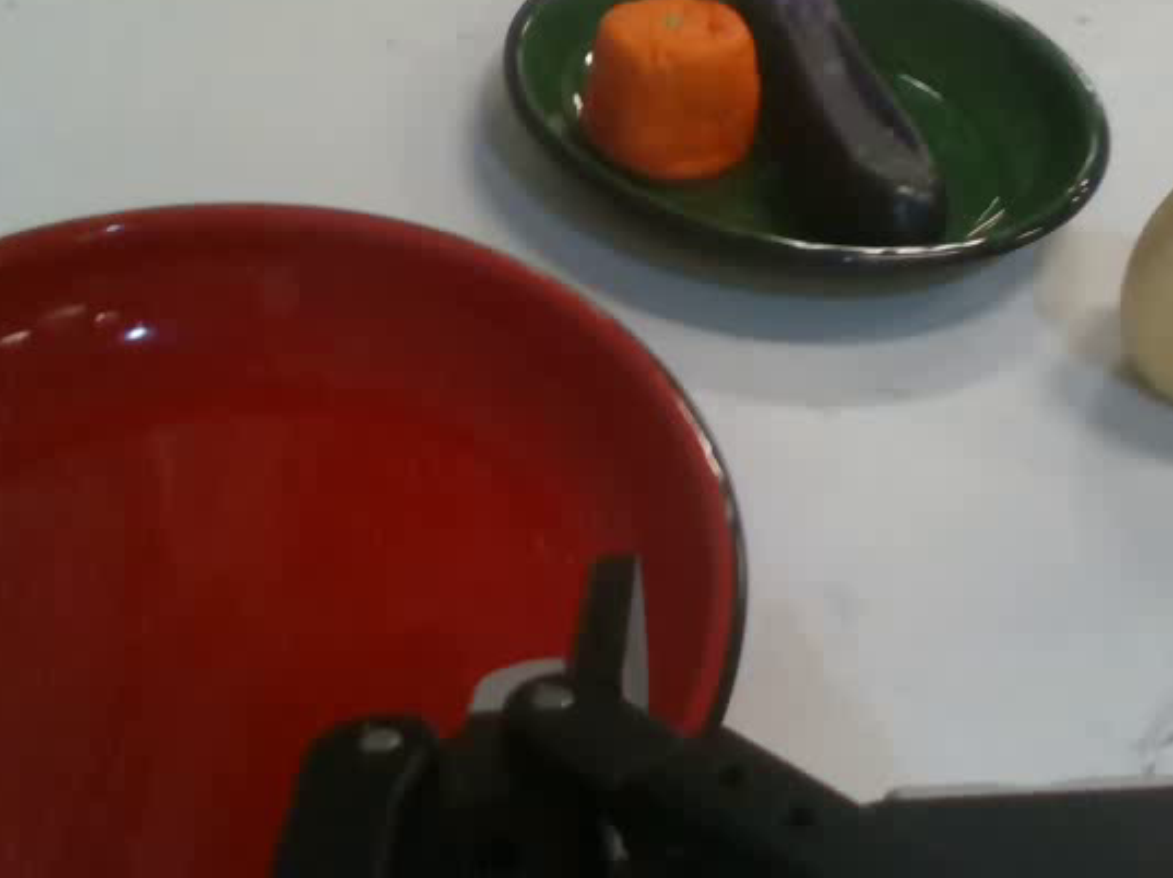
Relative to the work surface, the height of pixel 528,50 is three centimetres.
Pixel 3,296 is three centimetres above the work surface.
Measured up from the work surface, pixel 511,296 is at three centimetres.
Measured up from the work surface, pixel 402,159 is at zero centimetres.
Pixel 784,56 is three centimetres above the work surface.
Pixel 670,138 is two centimetres above the work surface.
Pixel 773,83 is two centimetres above the work surface.
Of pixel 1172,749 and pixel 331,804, pixel 331,804 is higher.
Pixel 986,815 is eighteen centimetres above the work surface.
